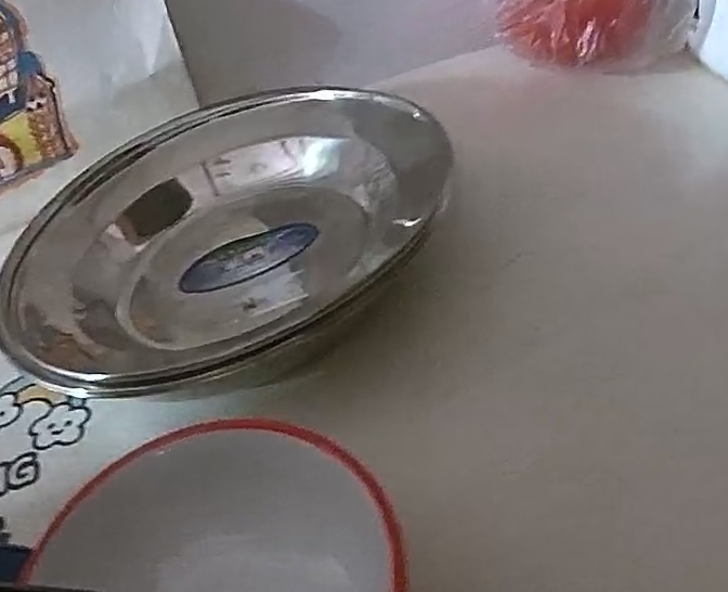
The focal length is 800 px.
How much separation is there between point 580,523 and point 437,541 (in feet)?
0.11

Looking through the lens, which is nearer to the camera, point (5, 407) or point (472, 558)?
point (472, 558)

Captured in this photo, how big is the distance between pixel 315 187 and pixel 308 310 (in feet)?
0.31

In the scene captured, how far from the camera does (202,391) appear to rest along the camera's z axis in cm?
23.8

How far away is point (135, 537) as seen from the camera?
0.17 metres

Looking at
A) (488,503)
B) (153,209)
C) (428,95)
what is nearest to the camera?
(488,503)

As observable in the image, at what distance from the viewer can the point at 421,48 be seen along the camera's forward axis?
37.9cm

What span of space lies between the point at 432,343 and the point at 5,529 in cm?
14.2

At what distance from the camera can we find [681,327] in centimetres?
21.8

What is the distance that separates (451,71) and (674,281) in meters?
0.18

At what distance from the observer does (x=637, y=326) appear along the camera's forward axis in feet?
0.73

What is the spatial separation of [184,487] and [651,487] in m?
0.11

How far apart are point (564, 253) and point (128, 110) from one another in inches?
8.16

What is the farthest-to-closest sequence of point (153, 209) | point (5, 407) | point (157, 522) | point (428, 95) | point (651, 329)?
point (428, 95), point (153, 209), point (5, 407), point (651, 329), point (157, 522)

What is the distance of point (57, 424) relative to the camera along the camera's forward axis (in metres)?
0.25

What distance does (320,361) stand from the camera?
0.24 metres

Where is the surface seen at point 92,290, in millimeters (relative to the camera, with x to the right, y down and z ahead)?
(-96, -4, 277)

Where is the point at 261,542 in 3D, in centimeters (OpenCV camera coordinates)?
(-2.2, 5.2, 16.6)

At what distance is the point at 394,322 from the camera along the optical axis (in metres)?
0.25

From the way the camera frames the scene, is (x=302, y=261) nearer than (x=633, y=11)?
Yes

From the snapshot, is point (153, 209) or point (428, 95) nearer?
point (153, 209)

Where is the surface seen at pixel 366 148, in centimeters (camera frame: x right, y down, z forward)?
(0.1, -5.3, 28.6)

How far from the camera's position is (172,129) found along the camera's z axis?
327 mm
